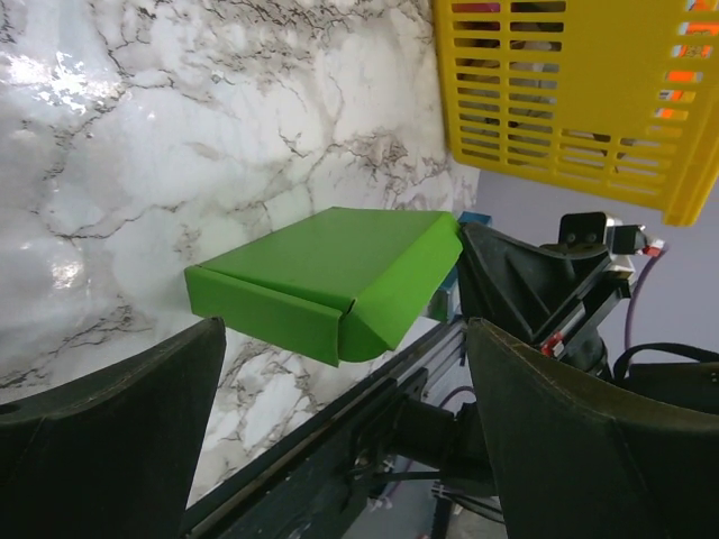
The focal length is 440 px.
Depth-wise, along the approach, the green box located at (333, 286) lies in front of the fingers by 2.6 centimetres.
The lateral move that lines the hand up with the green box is 0.5 centimetres left.
